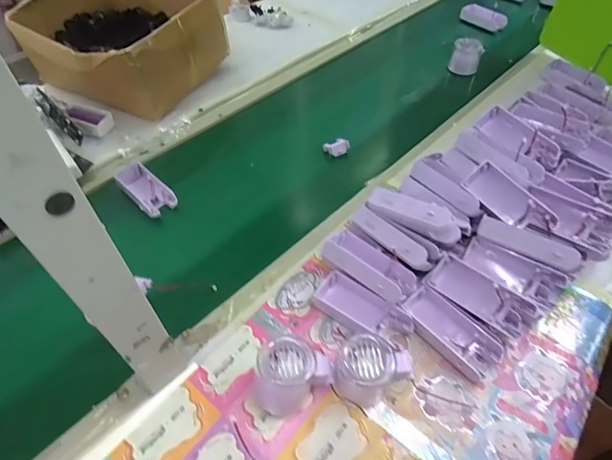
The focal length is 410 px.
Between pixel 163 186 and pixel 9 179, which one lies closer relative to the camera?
pixel 9 179

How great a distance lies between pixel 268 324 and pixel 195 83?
50.6 centimetres

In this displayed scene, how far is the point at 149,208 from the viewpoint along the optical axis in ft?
1.90

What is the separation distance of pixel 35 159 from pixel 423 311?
0.41 metres

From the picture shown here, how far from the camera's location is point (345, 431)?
1.305ft

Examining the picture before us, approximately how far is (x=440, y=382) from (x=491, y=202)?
0.23 metres

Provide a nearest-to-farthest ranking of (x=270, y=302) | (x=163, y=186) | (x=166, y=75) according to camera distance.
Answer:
(x=270, y=302), (x=163, y=186), (x=166, y=75)

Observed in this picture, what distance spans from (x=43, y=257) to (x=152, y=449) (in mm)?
234

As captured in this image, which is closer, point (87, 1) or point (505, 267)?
point (505, 267)

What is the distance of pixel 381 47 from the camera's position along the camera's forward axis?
1.44 m

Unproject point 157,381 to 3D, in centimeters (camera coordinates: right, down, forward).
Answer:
(-14.5, 14.8, 39.9)

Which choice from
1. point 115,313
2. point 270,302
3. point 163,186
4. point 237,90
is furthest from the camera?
point 237,90

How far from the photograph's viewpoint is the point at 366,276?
457mm

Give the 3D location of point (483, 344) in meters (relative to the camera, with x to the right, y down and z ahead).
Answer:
(0.191, 0.124, 0.442)

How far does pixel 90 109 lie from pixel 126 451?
21.91 inches

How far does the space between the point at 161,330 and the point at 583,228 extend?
47.2 centimetres

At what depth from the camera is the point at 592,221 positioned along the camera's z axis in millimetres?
468

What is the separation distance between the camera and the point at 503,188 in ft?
1.60

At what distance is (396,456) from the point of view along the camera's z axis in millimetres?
383

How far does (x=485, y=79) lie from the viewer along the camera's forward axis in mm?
871

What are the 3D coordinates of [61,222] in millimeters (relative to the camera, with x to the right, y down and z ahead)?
(-141, -4, 236)

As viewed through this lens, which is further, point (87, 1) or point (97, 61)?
point (87, 1)

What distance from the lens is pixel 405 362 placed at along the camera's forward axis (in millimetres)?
407
